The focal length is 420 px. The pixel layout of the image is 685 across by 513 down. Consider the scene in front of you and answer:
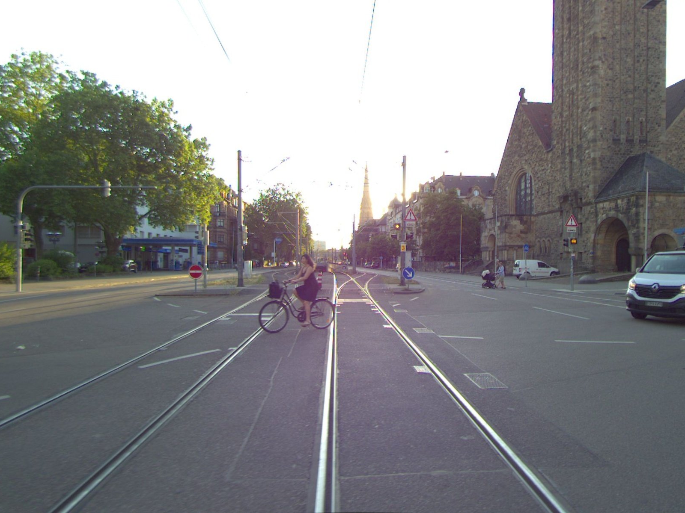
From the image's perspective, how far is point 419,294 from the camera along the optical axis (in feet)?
58.1

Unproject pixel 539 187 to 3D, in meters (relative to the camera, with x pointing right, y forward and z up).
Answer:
(22.02, 46.20, 7.46)

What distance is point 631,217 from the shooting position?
3238 centimetres

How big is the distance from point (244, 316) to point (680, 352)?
30.8ft

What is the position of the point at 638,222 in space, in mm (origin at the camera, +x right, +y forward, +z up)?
(23292, 32106, 2560)

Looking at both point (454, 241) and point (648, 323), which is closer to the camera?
point (648, 323)

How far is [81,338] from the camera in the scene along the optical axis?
27.4 feet

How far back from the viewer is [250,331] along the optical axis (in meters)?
8.99

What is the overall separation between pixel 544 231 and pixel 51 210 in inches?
1880

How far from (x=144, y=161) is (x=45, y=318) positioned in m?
47.6

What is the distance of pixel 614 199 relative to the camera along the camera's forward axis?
113ft

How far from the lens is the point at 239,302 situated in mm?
14844

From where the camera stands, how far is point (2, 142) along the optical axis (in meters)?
43.8

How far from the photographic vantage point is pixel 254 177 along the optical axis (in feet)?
78.1

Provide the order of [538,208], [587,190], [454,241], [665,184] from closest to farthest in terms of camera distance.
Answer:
1. [665,184]
2. [587,190]
3. [538,208]
4. [454,241]

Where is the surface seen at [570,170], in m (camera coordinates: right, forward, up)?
(22.41, 40.44, 8.10)

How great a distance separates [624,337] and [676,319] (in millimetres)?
4385

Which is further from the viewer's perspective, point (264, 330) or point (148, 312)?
point (148, 312)

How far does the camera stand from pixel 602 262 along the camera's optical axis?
37451 millimetres

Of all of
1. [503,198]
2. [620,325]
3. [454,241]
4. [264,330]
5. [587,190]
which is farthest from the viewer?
[454,241]

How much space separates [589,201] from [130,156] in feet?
149

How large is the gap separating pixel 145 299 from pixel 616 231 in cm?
3923
